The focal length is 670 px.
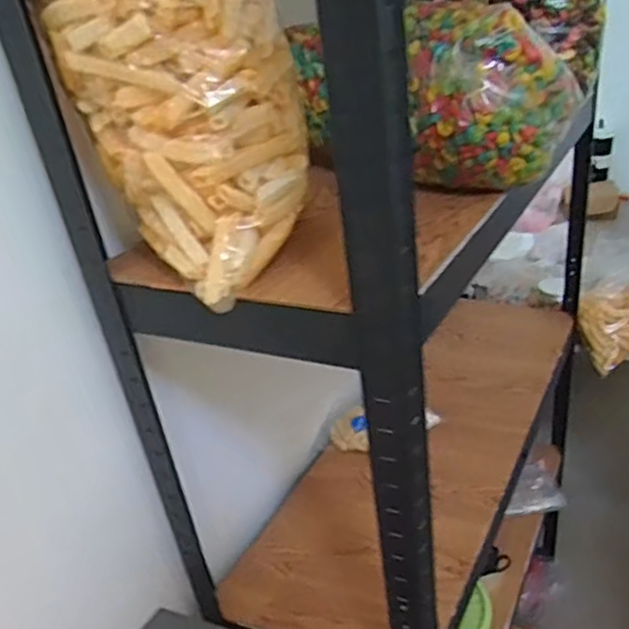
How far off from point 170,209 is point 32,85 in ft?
0.414

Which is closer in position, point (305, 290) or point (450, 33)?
point (305, 290)

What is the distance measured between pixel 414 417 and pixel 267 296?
15.2 cm

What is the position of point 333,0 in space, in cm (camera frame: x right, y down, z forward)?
(1.4, -17.5, 40.0)

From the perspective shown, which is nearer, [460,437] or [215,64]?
[215,64]

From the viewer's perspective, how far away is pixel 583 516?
1.997m

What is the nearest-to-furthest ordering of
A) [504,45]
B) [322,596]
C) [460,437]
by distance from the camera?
[504,45], [322,596], [460,437]

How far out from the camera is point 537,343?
1.254 m

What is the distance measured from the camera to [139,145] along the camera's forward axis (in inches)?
20.61

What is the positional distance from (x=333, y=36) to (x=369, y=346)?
20.7 centimetres

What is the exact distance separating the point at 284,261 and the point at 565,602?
1.299m

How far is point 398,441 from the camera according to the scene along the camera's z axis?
0.534 m

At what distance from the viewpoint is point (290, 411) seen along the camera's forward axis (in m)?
1.008

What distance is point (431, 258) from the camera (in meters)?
0.550

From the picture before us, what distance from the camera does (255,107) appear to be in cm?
53.0

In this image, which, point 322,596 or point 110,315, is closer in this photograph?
point 110,315

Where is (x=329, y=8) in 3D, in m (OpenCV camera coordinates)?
(0.011, -0.171, 0.403)

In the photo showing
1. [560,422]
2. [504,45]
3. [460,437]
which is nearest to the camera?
[504,45]

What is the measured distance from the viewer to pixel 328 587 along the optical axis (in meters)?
0.812

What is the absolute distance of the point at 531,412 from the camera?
102.8 cm

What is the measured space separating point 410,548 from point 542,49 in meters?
0.473

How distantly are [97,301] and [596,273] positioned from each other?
103.9cm

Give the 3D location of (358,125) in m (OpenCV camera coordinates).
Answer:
(0.030, -0.115, 0.430)
